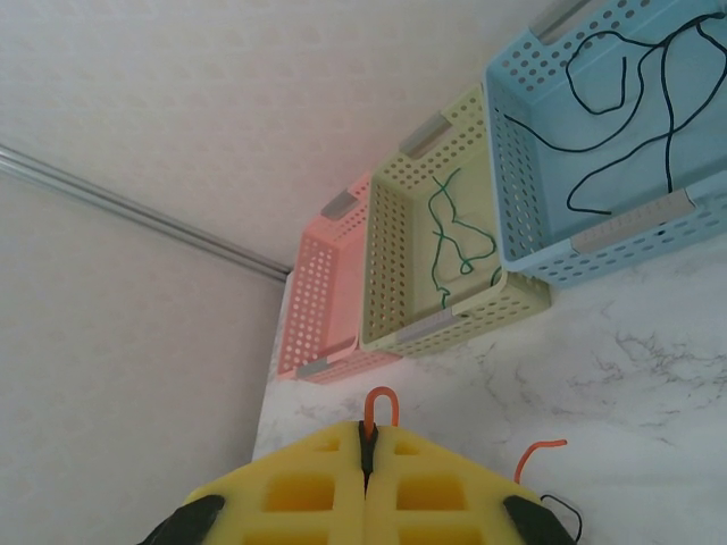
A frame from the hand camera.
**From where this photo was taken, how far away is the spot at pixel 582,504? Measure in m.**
0.347 metres from the camera.

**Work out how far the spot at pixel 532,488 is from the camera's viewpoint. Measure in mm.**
Close to 385 millimetres.

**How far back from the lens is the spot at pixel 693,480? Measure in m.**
Around 0.298 metres.

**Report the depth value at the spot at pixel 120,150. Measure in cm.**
Looks like 75.8 centimetres.

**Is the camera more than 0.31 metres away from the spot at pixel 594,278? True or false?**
True

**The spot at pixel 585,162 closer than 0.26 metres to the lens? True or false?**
False

